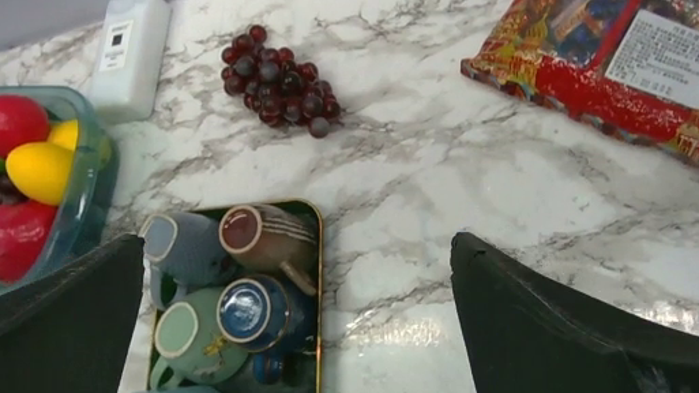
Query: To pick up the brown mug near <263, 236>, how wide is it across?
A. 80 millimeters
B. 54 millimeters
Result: B.
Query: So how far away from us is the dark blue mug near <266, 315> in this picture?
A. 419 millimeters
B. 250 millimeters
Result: A.
